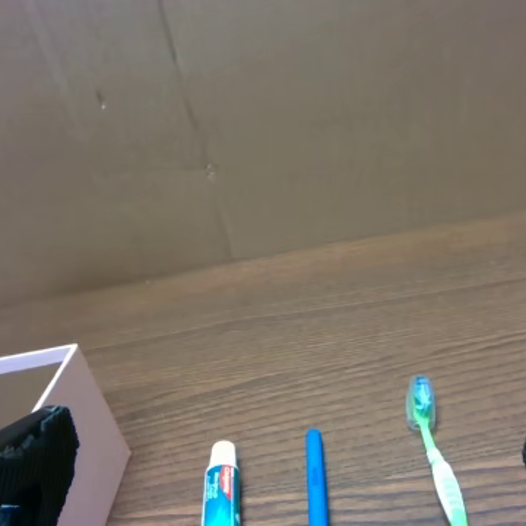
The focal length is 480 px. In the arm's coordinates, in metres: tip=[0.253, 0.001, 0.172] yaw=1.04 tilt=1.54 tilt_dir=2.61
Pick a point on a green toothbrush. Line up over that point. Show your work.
Green toothbrush: pixel (420, 402)
Spot straight below the gripper: below the picture
Gap right in the picture ≈ 0.053 m
Gap up in the picture ≈ 0.178 m
Picture right, in the arm's axes = (cos(yaw), sin(yaw)) = (cos(1.04), sin(1.04)) = (0.506, 0.862)
Picture up, in the arm's axes = (-sin(yaw), cos(yaw)) = (-0.862, 0.506)
Move = gap right · picture right + gap up · picture up = 0.053 · (0.506, 0.862) + 0.178 · (-0.862, 0.506) = (-0.127, 0.136) m
Goal = tip + move = (0.253, 0.001) + (-0.127, 0.136) = (0.126, 0.137) m
Length of the move = √((-0.127)² + 0.136²) = 0.186 m
Already lined up (within 0.02 m)? 0.186 ≥ 0.02, so no
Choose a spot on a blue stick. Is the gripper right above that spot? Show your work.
Blue stick: pixel (313, 439)
Spot straight below the gripper: below the picture
Gap right in the picture ≈ -0.023 m
Gap up in the picture ≈ 0.165 m
Picture right, in the arm's axes = (cos(yaw), sin(yaw)) = (cos(1.04), sin(1.04)) = (0.506, 0.862)
Picture up, in the arm's axes = (-sin(yaw), cos(yaw)) = (-0.862, 0.506)
Move = gap right · picture right + gap up · picture up = -0.023 · (0.506, 0.862) + 0.165 · (-0.862, 0.506) = (-0.154, 0.064) m
Goal = tip + move = (0.253, 0.001) + (-0.154, 0.064) = (0.099, 0.065) m
Length of the move = √((-0.154)² + 0.064²) = 0.167 m
Lined up (within 0.02 m)? 0.167 ≥ 0.02, so no
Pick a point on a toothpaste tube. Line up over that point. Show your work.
Toothpaste tube: pixel (221, 477)
Spot straight below the gripper: below the picture
Gap right in the picture ≈ -0.081 m
Gap up in the picture ≈ 0.136 m
Picture right, in the arm's axes = (cos(yaw), sin(yaw)) = (cos(1.04), sin(1.04)) = (0.506, 0.862)
Picture up, in the arm's axes = (-sin(yaw), cos(yaw)) = (-0.862, 0.506)
Move = gap right · picture right + gap up · picture up = -0.081 · (0.506, 0.862) + 0.136 · (-0.862, 0.506) = (-0.158, -0.001) m
Goal = tip + move = (0.253, 0.001) + (-0.158, -0.001) = (0.095, 0.000) m
Length of the move = √((-0.158)² + (-0.001)²) = 0.158 m
Already lined up (within 0.02 m)? 0.158 ≥ 0.02, so no
